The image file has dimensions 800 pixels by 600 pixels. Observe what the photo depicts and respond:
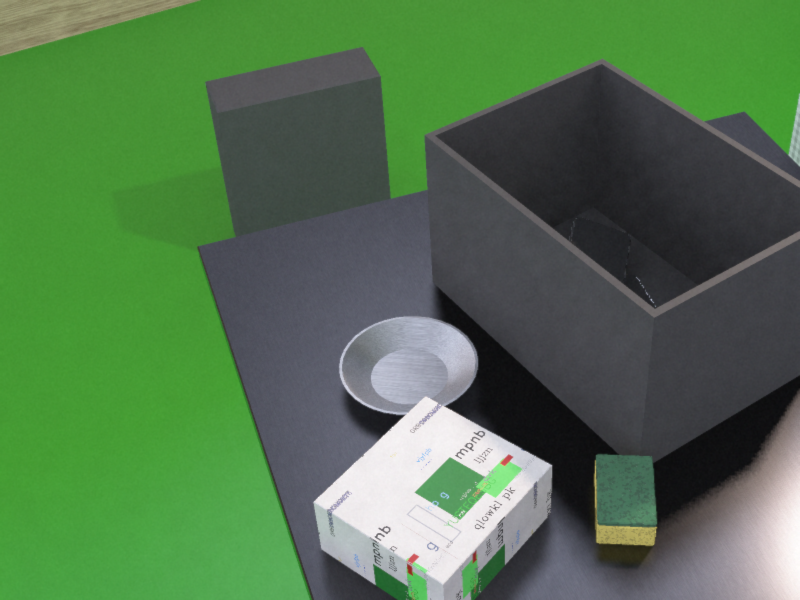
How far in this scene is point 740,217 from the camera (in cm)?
137.5

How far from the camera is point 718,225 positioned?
4.640 ft

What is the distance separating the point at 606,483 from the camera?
4.054 feet

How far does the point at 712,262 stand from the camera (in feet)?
4.765

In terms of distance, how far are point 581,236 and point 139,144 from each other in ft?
7.395

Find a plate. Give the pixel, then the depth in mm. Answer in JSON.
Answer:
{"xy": [408, 364], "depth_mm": 1423}

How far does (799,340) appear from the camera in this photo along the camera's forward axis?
1.332 metres

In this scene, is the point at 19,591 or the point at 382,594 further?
the point at 19,591

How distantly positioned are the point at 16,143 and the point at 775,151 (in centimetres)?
246.7

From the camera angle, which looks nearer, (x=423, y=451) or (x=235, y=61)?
(x=423, y=451)

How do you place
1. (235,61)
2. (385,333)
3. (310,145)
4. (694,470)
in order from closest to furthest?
(694,470) → (385,333) → (310,145) → (235,61)

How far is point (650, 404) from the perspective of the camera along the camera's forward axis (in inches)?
48.29

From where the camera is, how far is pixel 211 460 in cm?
259.6

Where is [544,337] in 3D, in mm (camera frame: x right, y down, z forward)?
(157, 41, 1343)

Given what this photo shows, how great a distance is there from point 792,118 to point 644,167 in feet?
6.863

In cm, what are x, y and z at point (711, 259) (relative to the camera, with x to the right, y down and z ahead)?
(36.7, -4.8, 145.2)

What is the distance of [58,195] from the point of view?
10.951 feet

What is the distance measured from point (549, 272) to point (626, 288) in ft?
0.387
